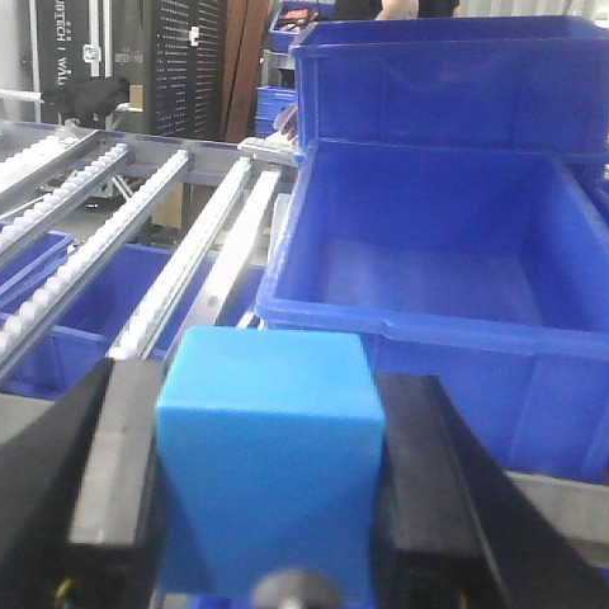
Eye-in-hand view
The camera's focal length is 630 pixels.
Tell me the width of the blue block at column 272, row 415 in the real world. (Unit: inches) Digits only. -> 1.2
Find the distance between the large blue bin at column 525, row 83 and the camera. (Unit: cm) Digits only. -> 83.1
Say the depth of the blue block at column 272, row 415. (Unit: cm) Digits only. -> 8.9
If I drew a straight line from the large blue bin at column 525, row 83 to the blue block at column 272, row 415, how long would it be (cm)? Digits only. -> 86.8
